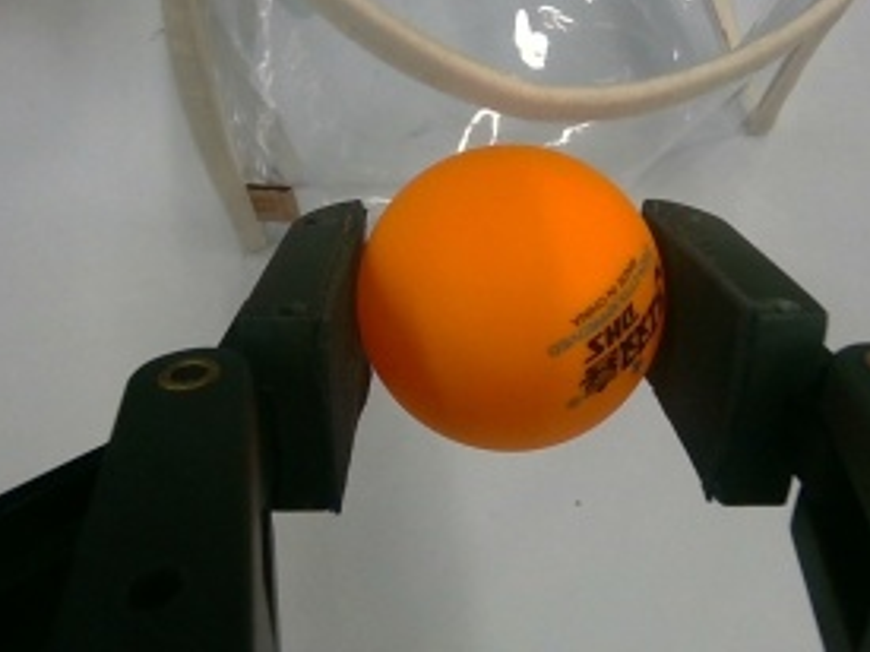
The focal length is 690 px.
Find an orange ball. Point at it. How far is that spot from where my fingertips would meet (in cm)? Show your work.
Where the fingertips would meet: at (508, 312), depth ≈ 11.2 cm
Orange ball: at (504, 302), depth ≈ 8.6 cm
Ahead = object depth − fingertip depth = 8.6 − 11.2 = -2.6 cm
Right of the fingertips ≈ -0.3 cm
Down from the fingertips ≈ -0.3 cm
Total distance = √(ahead² + right² + down²) = √((-2.6)² + (-0.3)² + (-0.3)²) = 2.6 cm
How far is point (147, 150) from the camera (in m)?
0.326
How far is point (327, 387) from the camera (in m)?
0.078
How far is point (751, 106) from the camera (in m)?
0.320
